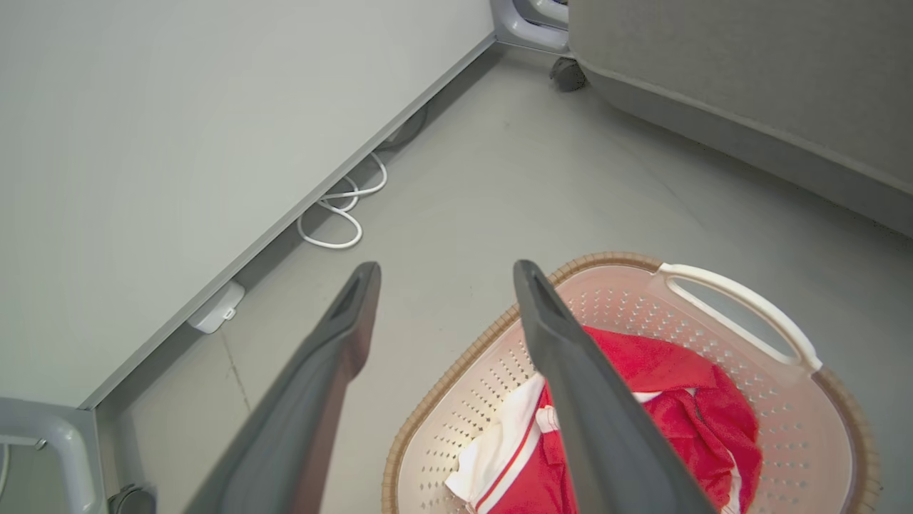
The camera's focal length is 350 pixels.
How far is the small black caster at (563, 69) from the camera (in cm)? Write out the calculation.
Real size ~ 6.6 cm
Endpoints: (557, 58), (574, 90)
Size in the image = sqrt((574 - 557)**2 + (90 - 58)**2) = 36 px
Distance from the camera = focal length * real size / size in the image = 350 * 6.6 / 36 = 64.2 cm
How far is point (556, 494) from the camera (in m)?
0.303
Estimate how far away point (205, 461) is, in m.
0.474
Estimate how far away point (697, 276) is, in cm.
25.6
